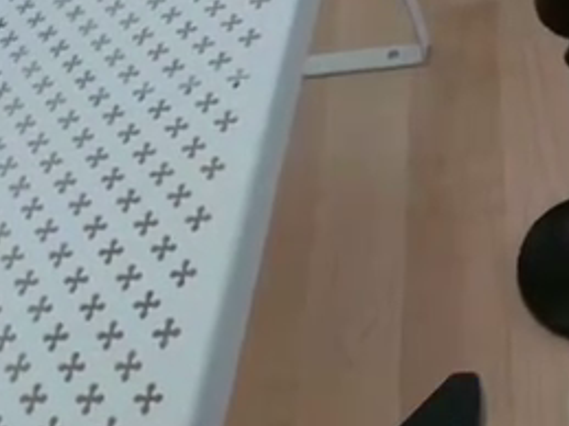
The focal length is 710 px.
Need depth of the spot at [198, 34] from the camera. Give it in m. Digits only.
0.239
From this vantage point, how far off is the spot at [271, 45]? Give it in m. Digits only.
0.222
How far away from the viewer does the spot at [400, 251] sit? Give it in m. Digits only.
0.329
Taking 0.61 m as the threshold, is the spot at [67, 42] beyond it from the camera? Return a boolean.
False
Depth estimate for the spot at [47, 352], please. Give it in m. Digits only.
0.191
